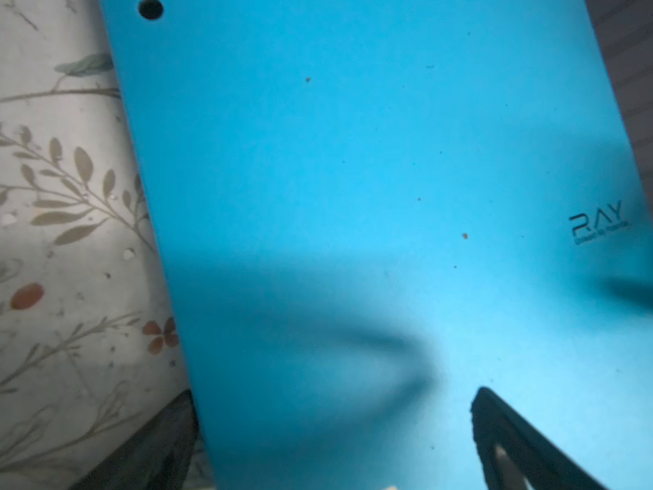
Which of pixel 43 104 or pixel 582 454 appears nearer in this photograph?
pixel 43 104

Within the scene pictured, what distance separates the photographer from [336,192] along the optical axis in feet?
0.342

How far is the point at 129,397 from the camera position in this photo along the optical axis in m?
0.095

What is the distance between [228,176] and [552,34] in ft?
0.578

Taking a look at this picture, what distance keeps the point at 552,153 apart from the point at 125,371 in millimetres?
200

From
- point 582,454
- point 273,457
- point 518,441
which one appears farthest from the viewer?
point 582,454

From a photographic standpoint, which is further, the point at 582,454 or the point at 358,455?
the point at 582,454

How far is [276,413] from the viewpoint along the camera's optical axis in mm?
94

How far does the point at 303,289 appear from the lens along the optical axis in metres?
0.099

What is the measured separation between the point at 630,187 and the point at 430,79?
0.127 meters

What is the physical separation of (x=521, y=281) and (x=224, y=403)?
0.127 m

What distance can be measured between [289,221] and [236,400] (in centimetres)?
5.9

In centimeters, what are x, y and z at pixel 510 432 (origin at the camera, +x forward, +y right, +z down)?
(7.3, 5.0, 4.7)

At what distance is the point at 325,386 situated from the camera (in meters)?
0.098

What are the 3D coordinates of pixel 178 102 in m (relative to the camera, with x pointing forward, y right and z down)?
(0.097, -0.051, -0.046)

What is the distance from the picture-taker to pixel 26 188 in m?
0.090

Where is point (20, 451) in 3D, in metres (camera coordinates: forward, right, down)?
(0.080, -0.086, 0.054)

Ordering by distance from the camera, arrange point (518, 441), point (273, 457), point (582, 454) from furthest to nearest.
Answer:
point (582, 454)
point (273, 457)
point (518, 441)

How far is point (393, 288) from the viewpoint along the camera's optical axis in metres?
0.106

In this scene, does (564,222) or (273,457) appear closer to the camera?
(273,457)

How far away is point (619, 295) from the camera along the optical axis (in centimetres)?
13.3

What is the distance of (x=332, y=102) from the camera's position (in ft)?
0.351
